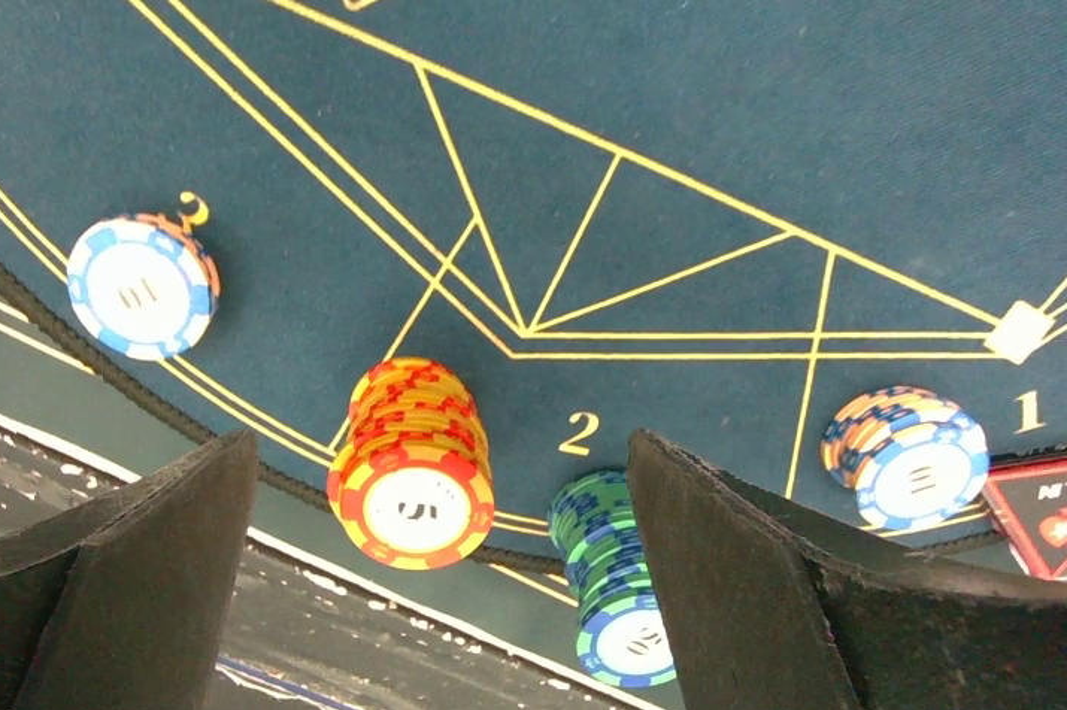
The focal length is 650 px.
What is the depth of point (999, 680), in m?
0.053
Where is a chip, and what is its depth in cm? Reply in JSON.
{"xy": [142, 299], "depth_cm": 18.2}
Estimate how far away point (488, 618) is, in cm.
26.6
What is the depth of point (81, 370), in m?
0.216
